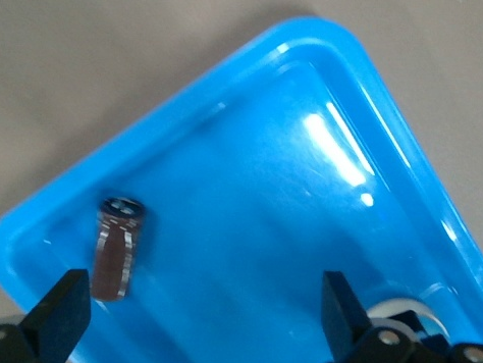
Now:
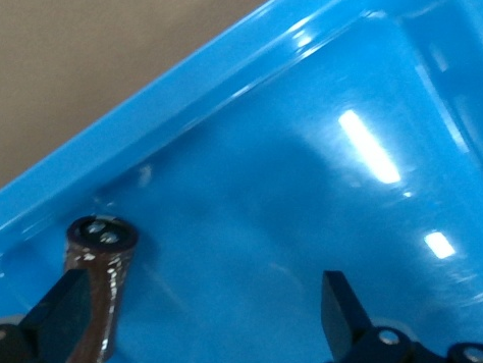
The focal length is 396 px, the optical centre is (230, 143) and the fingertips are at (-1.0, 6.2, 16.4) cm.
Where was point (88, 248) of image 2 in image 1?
[112, 216]
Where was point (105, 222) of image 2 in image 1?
[123, 201]
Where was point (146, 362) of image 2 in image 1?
[153, 303]
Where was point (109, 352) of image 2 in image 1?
[127, 288]
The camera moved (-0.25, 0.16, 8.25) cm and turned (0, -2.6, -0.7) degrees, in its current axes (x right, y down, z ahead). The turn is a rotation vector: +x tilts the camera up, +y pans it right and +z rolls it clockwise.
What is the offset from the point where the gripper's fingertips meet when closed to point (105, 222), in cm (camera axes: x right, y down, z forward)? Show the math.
Same point in image 1: (123, 201)
Lens distortion: small
With the camera's turn undone = (123, 201) rotated by (0, 2.6, 0.7) degrees = (141, 199)
Disparity in x = 141 - 105 = 36 px
Pixels from centre = 141 - 230 = -89 px
Depth = (focal length * move right - pixels from centre * move ahead) / disparity = (396 * (-0.25) - (-89) * 8.25) / 36 = (-99 - (-734.25)) / 36 = 635.25 / 36 = 17.6 cm
Right of the camera = (x - centre x) * depth / focal length = (105 - 230) * 17.6 / 396 = -5.6 cm
Down from the camera = (y - centre y) * depth / focal length = (222 - 143) * 17.6 / 396 = 3.5 cm
From the fingertips = (right, down, depth) - fingertips = (-5.6, 3.5, 17.6) - (-1.0, 6.2, 16.4) = (-4.6, -2.7, 1.2) cm
Between the fingers? no
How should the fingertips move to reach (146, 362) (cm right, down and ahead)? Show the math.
Same point in image 1: (153, 303)
Lens distortion: small
With the camera's turn undone = (153, 303) rotated by (0, 2.6, 0.7) degrees = (170, 301)
Disparity in y = 301 - 362 = -61 px
Pixels from centre = 301 - 143 = 158 px
Depth = (focal length * move down - pixels from centre * move ahead) / disparity = (396 * 0.16 - 158 * 8.25) / (-61) = (63.36 - 1303.5) / (-61) = -1240.14 / (-61) = 20.3 cm
Right of the camera ≈ -4.4 cm
Down from the camera ≈ 11.4 cm
From the fingertips = (right, down, depth) - fingertips = (-4.4, 11.4, 20.3) - (-1.0, 6.2, 16.4) = (-3.4, 5.2, 3.9) cm
Between the fingers? no
